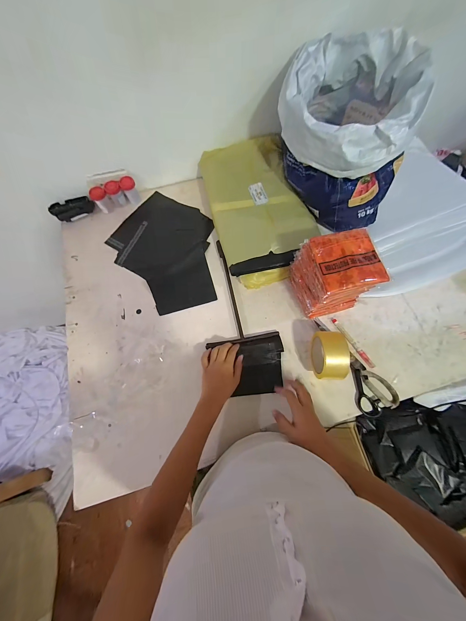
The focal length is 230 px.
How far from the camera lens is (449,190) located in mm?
736

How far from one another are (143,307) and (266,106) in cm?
64.6

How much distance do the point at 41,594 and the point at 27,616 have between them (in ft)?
0.20

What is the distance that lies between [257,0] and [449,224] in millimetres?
734

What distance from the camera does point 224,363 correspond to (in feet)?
1.59

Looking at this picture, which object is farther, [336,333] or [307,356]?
[307,356]

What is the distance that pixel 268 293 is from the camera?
0.61 meters

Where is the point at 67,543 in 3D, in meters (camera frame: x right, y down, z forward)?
(-0.794, 1.120, 1.092)

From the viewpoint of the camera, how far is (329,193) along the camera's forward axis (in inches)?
21.86

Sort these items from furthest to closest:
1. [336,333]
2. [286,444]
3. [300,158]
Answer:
1. [300,158]
2. [336,333]
3. [286,444]

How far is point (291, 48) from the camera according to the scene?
0.53 metres

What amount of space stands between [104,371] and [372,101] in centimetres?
94.8

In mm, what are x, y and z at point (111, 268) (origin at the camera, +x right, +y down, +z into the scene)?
(-341, -118, 639)

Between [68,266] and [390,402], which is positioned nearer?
[390,402]

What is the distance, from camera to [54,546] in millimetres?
1069

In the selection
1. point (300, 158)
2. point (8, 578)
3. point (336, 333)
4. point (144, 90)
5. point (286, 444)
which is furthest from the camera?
point (8, 578)

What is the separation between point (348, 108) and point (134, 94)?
1.883ft

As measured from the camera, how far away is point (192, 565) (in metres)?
0.20

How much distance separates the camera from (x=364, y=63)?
0.51 m

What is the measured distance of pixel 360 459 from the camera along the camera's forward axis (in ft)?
2.67

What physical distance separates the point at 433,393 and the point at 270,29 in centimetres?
119.4

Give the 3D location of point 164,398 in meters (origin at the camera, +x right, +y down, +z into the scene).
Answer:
(-0.157, 0.202, 0.520)

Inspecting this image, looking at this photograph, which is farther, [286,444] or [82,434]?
[82,434]
